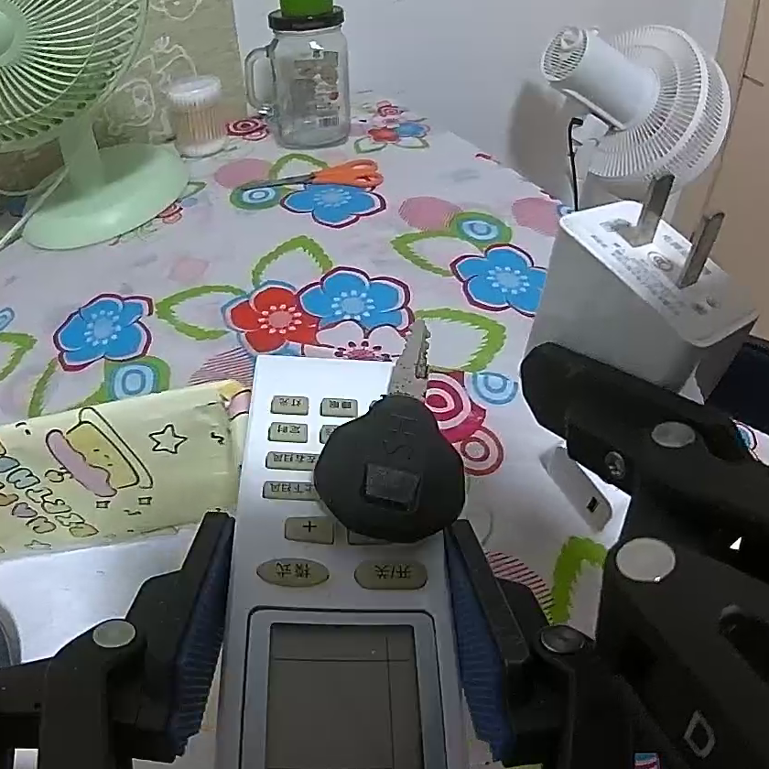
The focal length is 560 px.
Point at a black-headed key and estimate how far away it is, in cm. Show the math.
Position in the image: (389, 477)
Opposite edges: (318, 457), (437, 426)
Span in pixels = √((437 − 318)² + (457 − 426)²) = 123 px
Real span ≈ 2.5 cm
Distance from the camera = focal length × real span / span in pixels = 560 × 2.5 / 123 = 11.4 cm
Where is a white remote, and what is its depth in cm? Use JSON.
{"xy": [343, 750], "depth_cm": 8.0}
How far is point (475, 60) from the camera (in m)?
0.696
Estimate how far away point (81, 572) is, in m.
0.241
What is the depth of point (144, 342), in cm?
35.7
